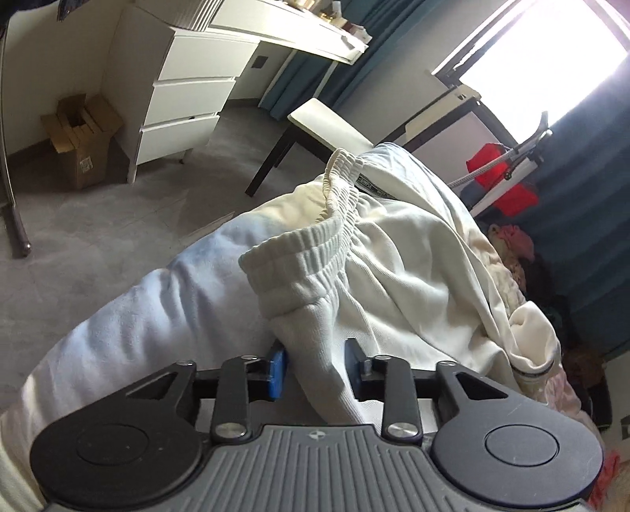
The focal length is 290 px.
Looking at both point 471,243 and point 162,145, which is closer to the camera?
point 471,243

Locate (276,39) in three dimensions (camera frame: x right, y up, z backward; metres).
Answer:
(-0.159, 0.883, -0.837)

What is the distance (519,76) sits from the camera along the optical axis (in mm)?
1126

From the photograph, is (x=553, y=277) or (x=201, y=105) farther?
(x=553, y=277)

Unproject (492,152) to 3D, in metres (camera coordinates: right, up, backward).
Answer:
(0.814, 0.570, -1.113)

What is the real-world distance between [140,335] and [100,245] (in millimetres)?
870

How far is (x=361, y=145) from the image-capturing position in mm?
1193

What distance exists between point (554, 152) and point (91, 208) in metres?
2.166

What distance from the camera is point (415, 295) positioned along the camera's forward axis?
0.311 meters

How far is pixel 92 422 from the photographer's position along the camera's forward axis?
0.051 metres

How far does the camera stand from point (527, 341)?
0.381 metres

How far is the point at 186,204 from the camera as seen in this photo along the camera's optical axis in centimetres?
106.6

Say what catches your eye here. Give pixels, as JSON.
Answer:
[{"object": "white sweatpants", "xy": [354, 256]}]

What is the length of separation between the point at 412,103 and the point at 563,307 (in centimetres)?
150.3

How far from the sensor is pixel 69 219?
728 millimetres

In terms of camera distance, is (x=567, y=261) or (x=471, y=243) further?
(x=567, y=261)

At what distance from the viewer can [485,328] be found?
39.0cm

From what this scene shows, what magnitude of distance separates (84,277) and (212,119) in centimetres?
75.5
